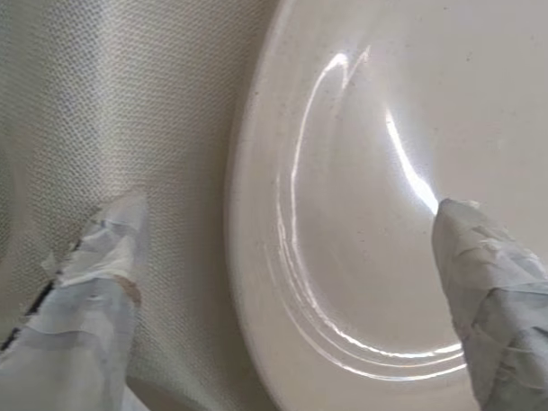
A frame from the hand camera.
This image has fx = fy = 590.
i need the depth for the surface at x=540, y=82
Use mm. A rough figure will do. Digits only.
179
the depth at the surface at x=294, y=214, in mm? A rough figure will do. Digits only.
138
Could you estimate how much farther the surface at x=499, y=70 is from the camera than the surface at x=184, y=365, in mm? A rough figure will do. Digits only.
30
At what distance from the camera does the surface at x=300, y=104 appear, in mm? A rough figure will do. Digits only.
131
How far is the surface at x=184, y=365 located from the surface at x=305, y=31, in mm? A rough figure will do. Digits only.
81
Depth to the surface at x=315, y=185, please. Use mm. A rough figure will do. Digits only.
140
